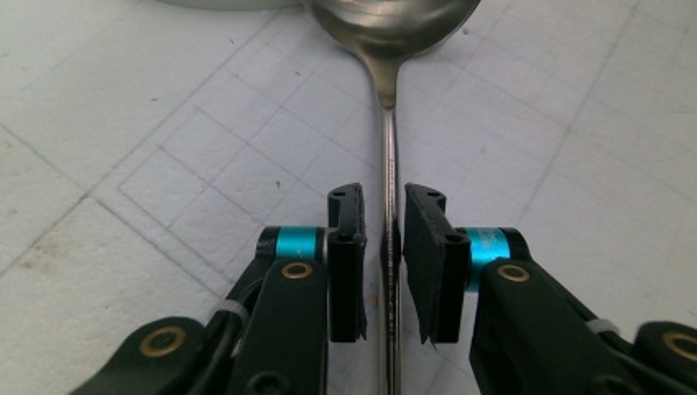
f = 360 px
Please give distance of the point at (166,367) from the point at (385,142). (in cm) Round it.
10
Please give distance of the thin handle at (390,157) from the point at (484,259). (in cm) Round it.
6
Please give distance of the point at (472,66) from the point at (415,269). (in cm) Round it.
10
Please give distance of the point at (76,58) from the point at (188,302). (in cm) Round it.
11
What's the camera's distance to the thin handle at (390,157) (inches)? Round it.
5
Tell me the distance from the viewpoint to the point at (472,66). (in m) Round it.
0.15
